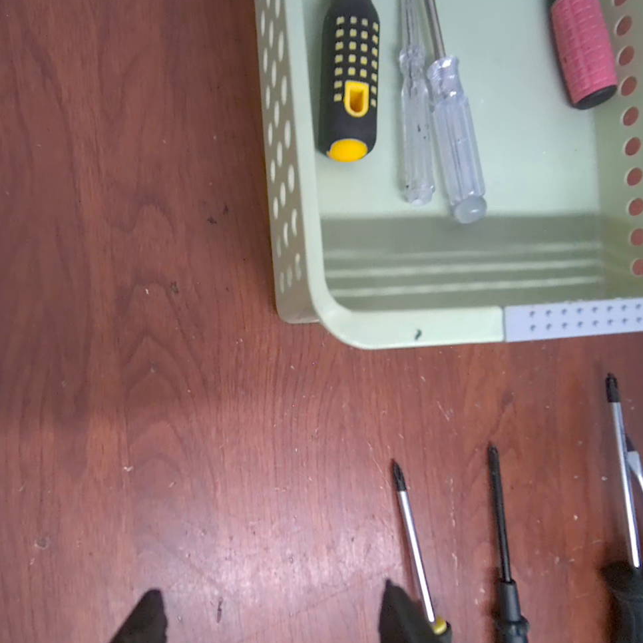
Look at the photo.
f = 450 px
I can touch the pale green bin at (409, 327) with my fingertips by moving 40 mm to the right, 29 mm up and 64 mm forward.
